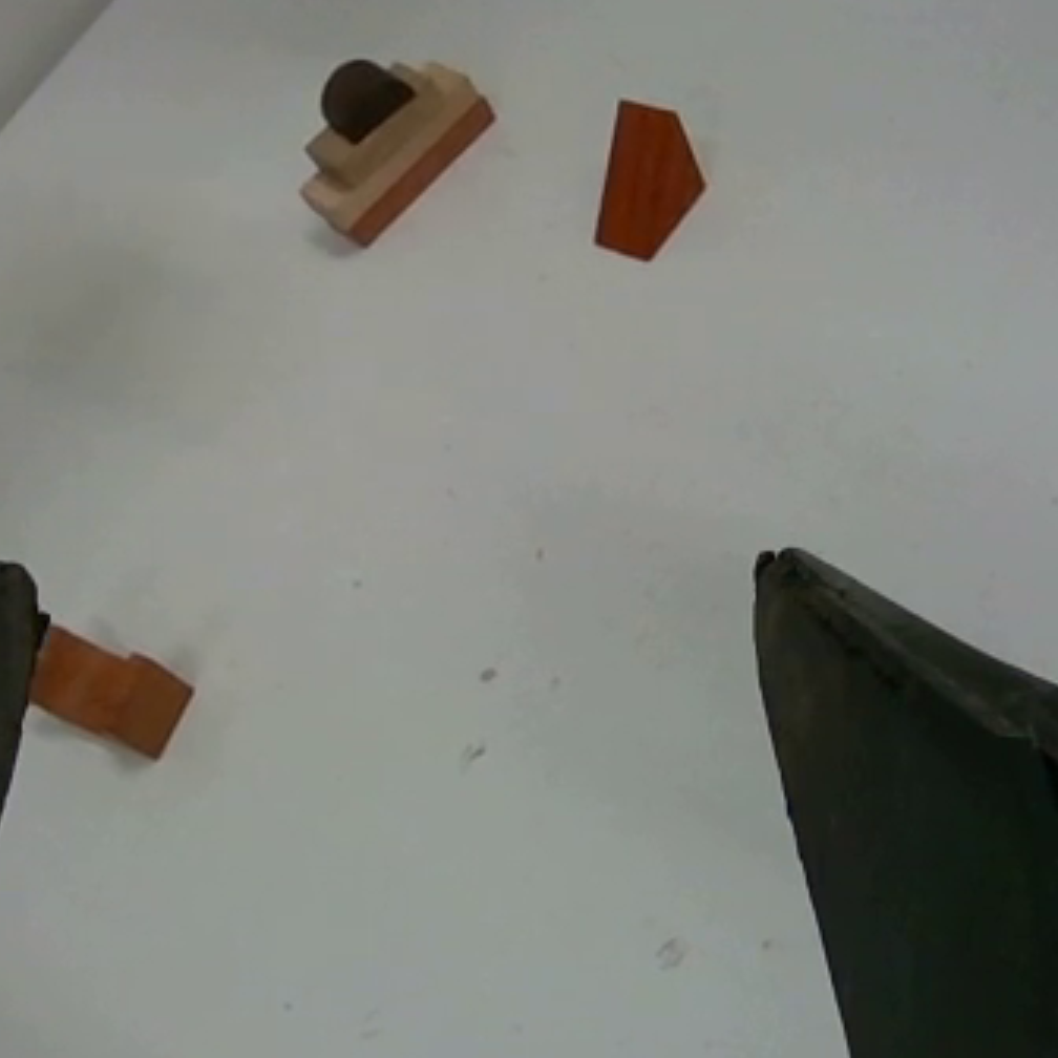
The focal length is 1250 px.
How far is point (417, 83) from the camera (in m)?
0.55
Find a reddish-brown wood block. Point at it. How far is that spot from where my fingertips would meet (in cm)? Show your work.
Where the fingertips would meet: pixel (390, 582), depth: about 14.9 cm
Reddish-brown wood block: pixel (656, 184), depth: about 48.2 cm
Forward = object depth - fingertip depth = 48.2 - 14.9 = 33.3 cm
Right of the fingertips: about 9.1 cm
Down from the fingertips: about -11.1 cm
Straight-line distance = sqrt(forward^2 + right^2 + down^2) = sqrt(33.3^2 + 9.1^2 + (-11.1)^2) = 36.3 cm
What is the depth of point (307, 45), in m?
0.69
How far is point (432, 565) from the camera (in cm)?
45.4
